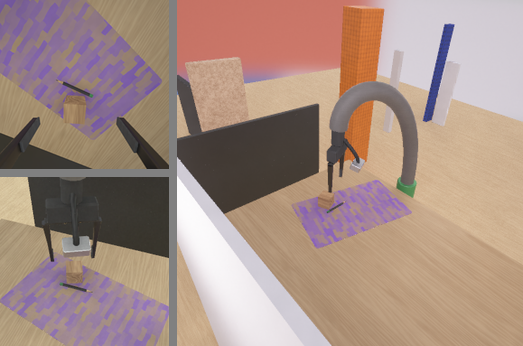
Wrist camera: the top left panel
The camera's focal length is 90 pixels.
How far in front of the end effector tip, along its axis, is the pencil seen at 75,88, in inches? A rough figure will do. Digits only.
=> 5
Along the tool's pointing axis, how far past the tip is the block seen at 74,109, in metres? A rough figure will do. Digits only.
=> 0.07
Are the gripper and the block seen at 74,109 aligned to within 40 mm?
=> yes
